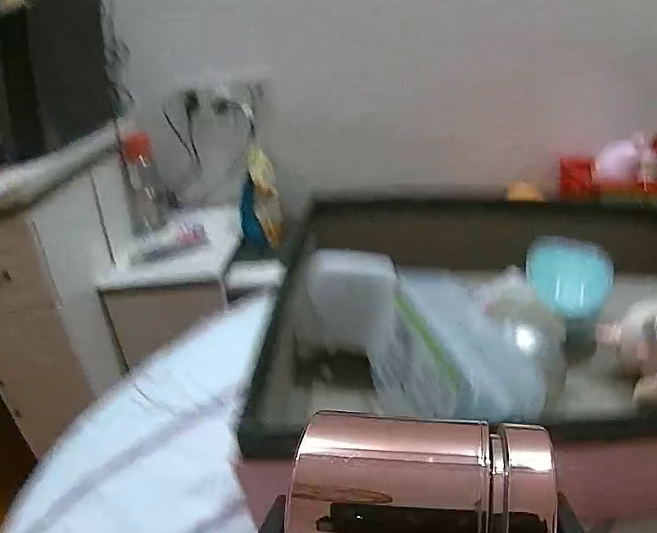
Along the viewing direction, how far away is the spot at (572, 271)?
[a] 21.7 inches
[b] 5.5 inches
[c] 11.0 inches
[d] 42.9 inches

[c] 11.0 inches

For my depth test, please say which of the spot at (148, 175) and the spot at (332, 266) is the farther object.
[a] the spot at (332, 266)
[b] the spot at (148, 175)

[b] the spot at (148, 175)

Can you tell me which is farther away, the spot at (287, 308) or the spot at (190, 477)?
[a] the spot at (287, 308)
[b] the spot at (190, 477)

[a] the spot at (287, 308)

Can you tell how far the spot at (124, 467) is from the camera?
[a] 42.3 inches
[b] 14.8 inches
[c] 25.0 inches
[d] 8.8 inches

[d] 8.8 inches

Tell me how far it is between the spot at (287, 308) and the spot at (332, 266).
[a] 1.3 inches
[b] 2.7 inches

[a] 1.3 inches

